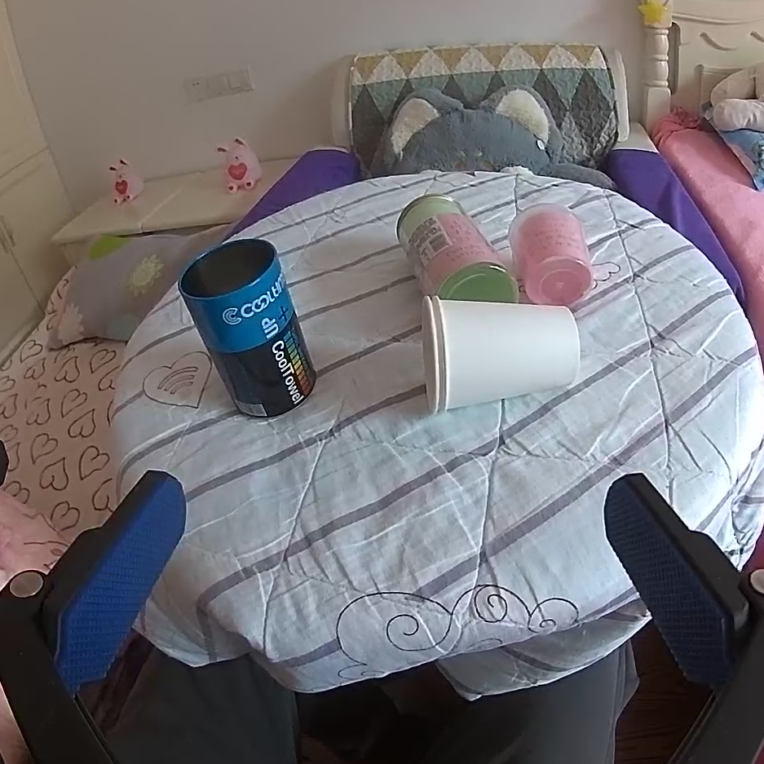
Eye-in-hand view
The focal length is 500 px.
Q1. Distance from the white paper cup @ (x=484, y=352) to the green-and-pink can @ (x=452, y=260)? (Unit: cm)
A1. 9.4

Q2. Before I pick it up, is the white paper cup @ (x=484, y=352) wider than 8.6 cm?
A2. no

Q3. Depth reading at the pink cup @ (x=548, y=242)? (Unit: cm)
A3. 36.9

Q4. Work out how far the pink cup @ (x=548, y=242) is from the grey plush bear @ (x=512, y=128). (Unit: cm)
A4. 75.8

